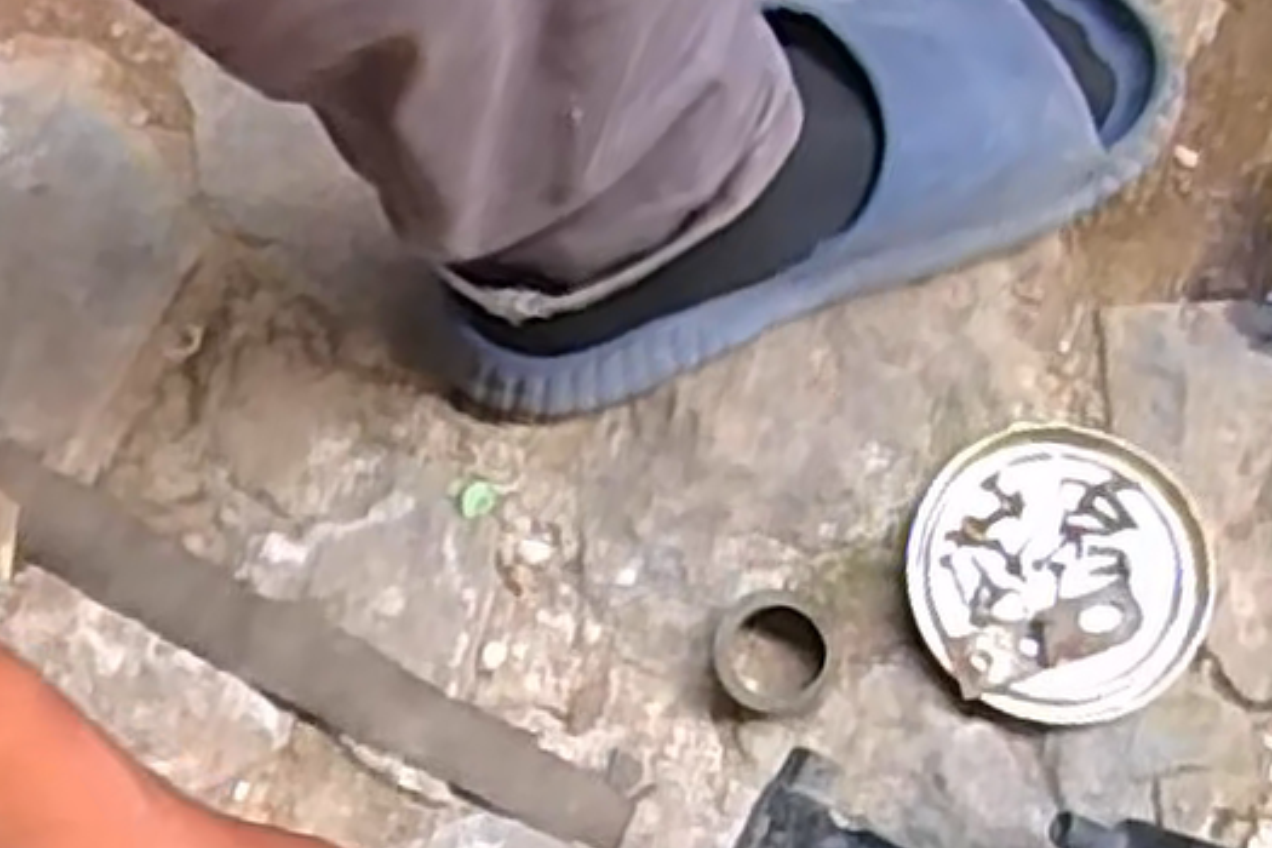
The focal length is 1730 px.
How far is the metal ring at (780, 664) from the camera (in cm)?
59.9
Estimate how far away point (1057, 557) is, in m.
0.61
